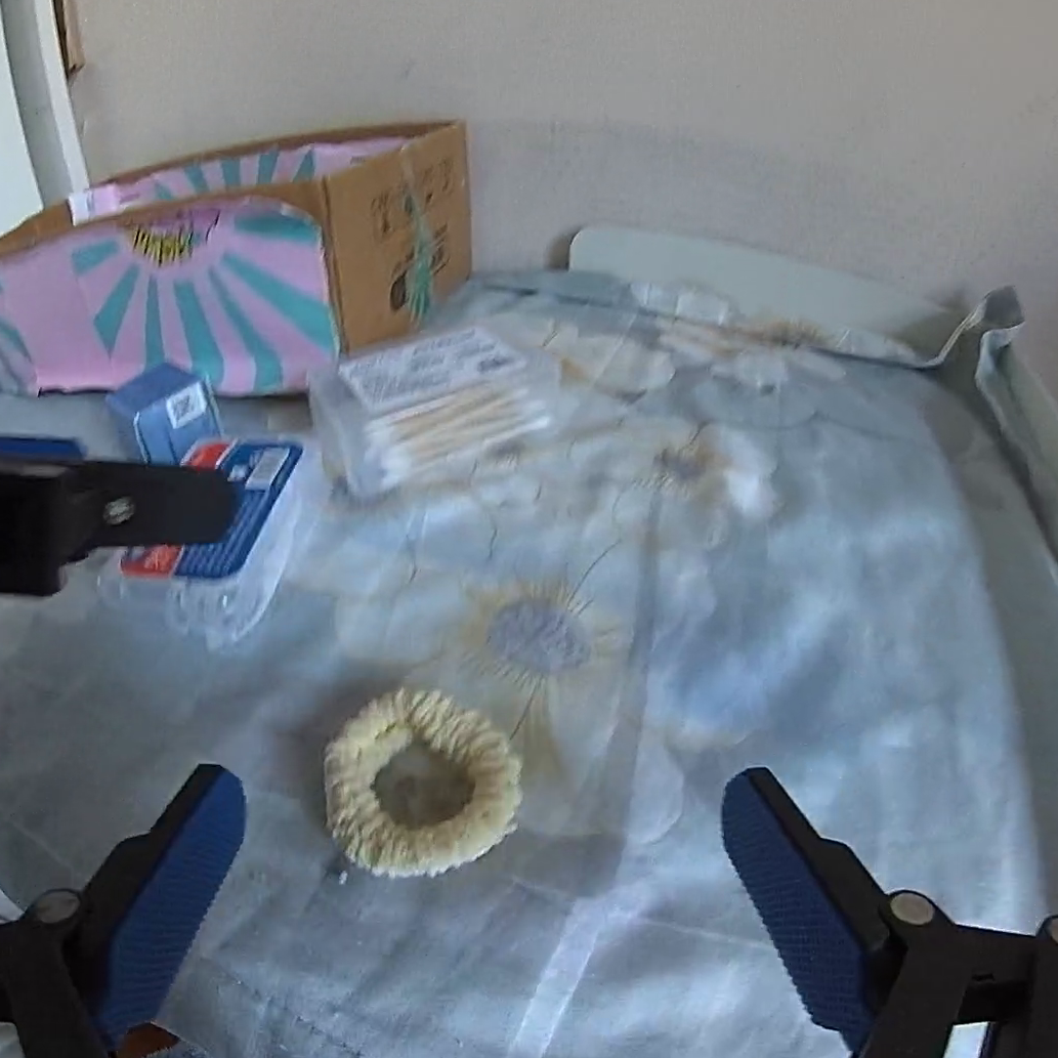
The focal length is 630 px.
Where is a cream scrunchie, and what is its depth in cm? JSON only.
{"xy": [373, 840], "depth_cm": 12.5}
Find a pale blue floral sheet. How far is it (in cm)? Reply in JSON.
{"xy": [822, 566], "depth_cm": 17.6}
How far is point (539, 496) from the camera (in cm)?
20.4
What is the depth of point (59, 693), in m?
0.160
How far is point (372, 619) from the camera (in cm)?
17.5
